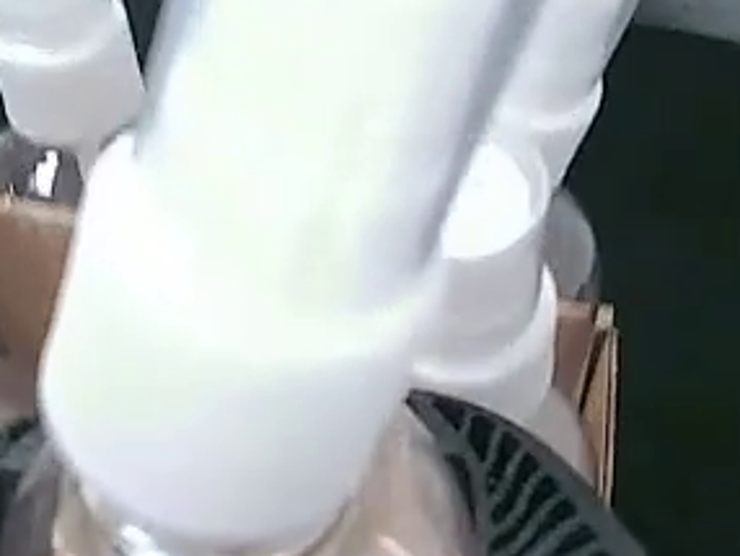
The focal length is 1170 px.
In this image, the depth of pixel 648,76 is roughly 14 in.
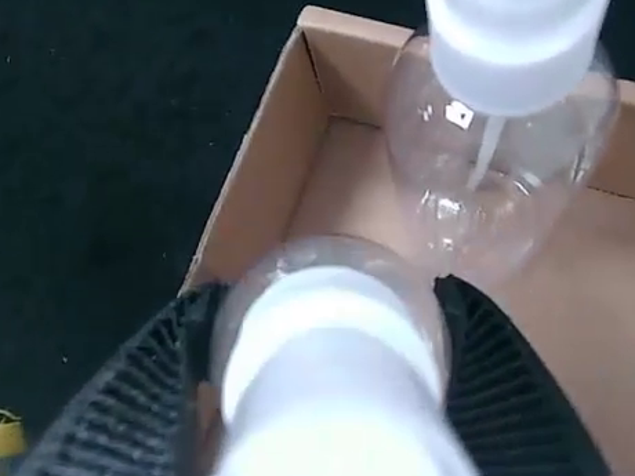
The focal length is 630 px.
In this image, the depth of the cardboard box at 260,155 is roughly 7 in.
